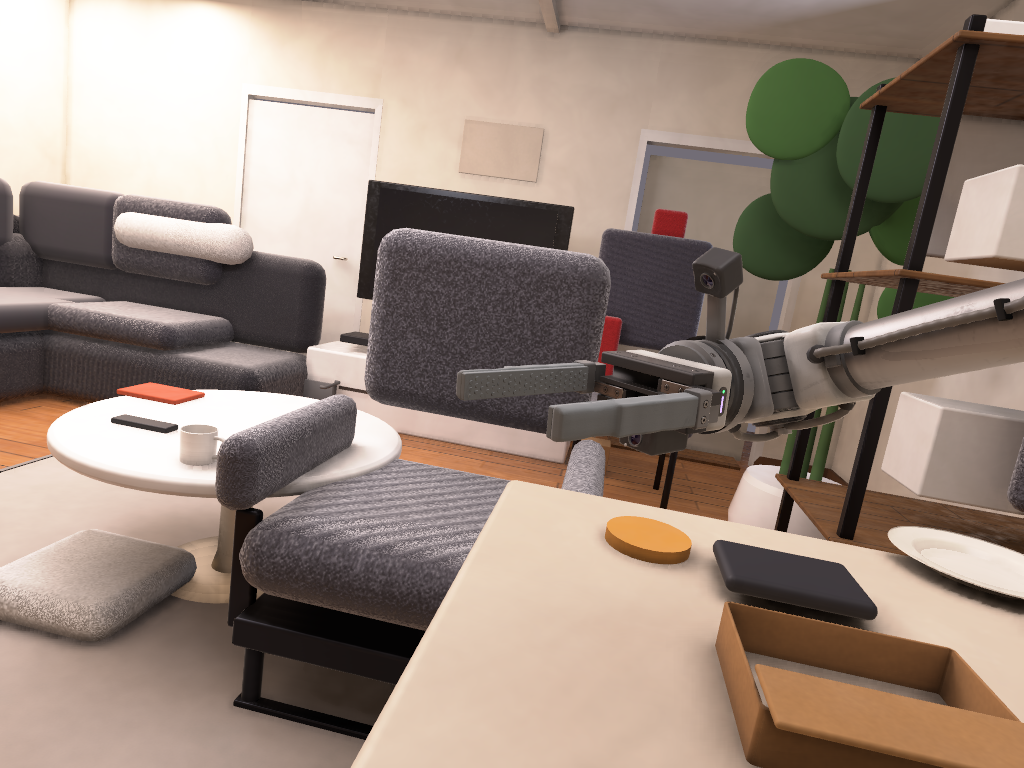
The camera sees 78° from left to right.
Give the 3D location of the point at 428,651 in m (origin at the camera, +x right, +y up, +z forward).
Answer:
(-0.062, -0.197, 0.469)

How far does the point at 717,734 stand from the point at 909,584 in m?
0.43

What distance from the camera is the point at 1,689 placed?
1424 millimetres

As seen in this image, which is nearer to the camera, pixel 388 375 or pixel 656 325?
pixel 388 375

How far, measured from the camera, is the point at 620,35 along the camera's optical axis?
4.10 metres

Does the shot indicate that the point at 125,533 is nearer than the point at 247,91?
Yes

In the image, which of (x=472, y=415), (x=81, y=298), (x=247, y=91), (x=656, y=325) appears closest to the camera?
(x=472, y=415)

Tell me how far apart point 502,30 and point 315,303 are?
2188 millimetres

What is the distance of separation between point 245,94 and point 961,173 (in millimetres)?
4487

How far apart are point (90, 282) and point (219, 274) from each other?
0.93 m

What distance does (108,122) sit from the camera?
4.76m

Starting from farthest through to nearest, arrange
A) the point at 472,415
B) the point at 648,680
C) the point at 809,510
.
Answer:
the point at 472,415 → the point at 809,510 → the point at 648,680

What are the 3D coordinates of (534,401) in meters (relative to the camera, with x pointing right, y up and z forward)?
(0.067, -0.052, 1.884)

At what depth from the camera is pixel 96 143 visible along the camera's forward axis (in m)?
4.80

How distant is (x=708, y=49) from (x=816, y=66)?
182.1 centimetres

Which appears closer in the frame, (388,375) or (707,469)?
(388,375)

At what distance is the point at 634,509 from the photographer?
2.736 ft

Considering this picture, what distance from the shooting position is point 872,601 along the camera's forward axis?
1.980 feet

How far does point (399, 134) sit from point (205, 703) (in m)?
3.85

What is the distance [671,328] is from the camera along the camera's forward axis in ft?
11.37

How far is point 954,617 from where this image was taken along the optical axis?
2.150ft

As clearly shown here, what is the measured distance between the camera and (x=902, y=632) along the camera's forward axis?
1.990 feet

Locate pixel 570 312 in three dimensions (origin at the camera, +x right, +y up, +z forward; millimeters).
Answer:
(168, 205, 1827)
